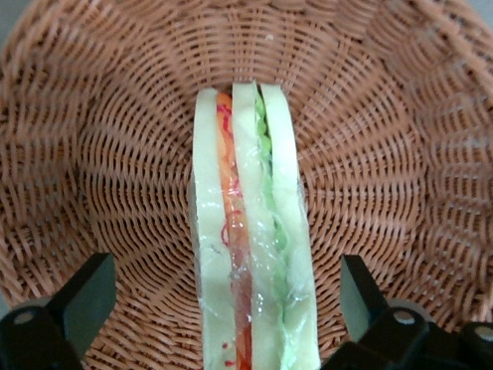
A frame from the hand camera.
<question>Determine whether the reddish-brown wicker basket near (416,138) must move left or right to become horizontally centred in the image.</question>
<answer>left</answer>
<question>Vertically in the frame, which direction is the sandwich from the reddish-brown wicker basket near (416,138): down or up?</question>
<answer>down</answer>
<question>To bring the sandwich to the reddish-brown wicker basket near (416,138), should the robot move it toward the left or the right side of the image?</question>
<answer>right</answer>
